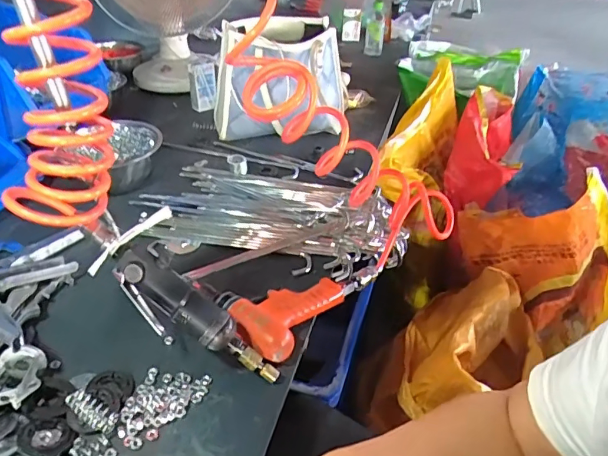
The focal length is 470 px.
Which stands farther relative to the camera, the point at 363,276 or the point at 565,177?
the point at 565,177

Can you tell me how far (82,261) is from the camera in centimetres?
64.1

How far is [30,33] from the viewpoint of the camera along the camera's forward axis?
37.3cm

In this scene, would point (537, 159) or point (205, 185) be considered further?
point (537, 159)

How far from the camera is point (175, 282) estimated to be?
48.6cm

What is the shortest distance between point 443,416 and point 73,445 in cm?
33.5

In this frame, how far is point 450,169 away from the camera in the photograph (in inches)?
42.18

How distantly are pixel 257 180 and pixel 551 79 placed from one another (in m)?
0.903

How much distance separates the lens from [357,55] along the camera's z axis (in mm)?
1541

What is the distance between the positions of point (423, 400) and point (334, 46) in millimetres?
682

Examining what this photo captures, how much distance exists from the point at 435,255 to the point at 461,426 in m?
0.810

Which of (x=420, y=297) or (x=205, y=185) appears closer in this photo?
(x=205, y=185)

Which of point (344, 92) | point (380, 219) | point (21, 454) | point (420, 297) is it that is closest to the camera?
point (21, 454)

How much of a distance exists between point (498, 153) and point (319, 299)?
2.653 feet

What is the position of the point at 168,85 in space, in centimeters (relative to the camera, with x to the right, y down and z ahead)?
(-33.9, -35.7, 118.0)

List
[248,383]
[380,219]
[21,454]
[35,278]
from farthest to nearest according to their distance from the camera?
[380,219] → [35,278] → [248,383] → [21,454]

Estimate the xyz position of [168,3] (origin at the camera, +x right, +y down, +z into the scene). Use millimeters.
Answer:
(-342, -567, 1185)

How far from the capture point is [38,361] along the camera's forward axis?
0.494 metres

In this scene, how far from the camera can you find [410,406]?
739 millimetres

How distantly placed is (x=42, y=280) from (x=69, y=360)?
113mm

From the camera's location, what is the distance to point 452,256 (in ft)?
3.679

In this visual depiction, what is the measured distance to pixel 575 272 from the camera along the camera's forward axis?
0.912m

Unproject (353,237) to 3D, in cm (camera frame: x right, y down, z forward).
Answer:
(7.2, 1.4, 69.0)
